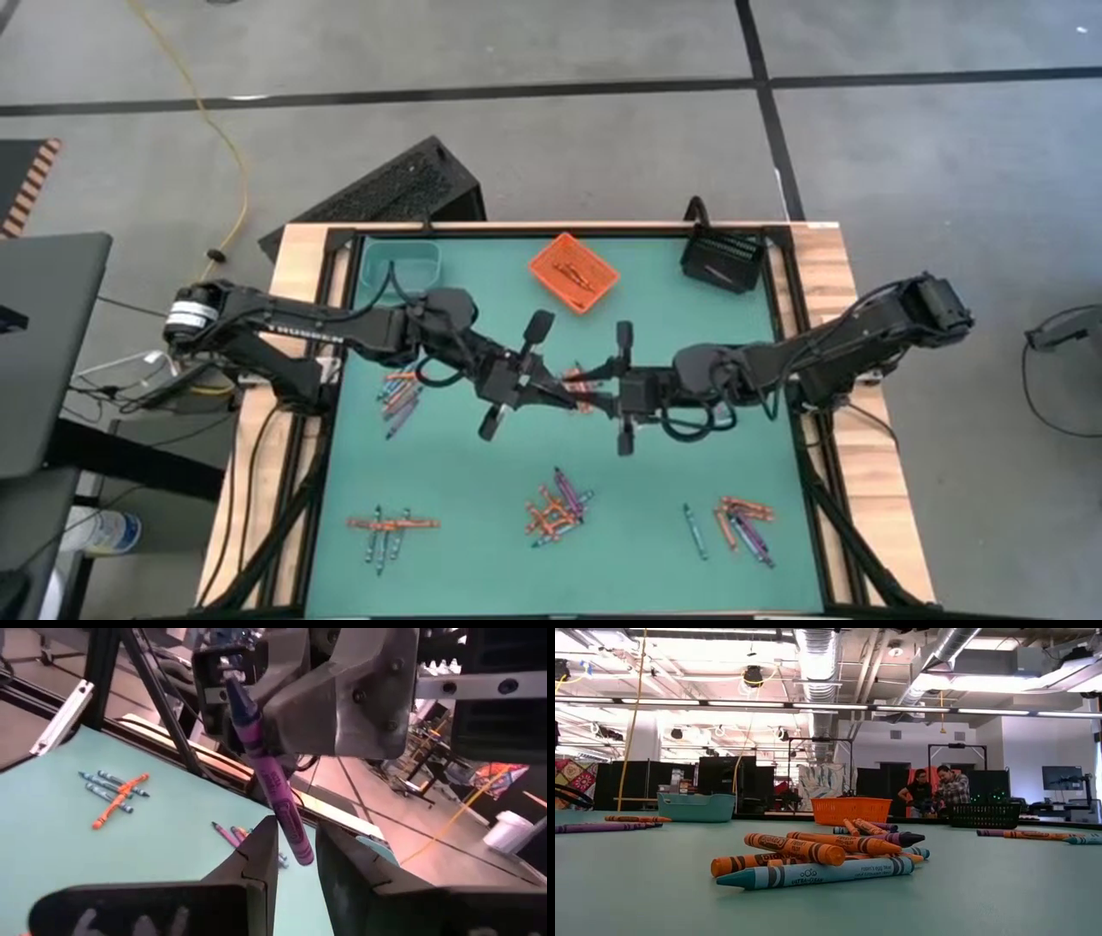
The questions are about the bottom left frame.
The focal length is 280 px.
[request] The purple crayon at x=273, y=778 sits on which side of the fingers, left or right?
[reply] Left!
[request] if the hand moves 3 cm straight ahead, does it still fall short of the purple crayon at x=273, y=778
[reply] no
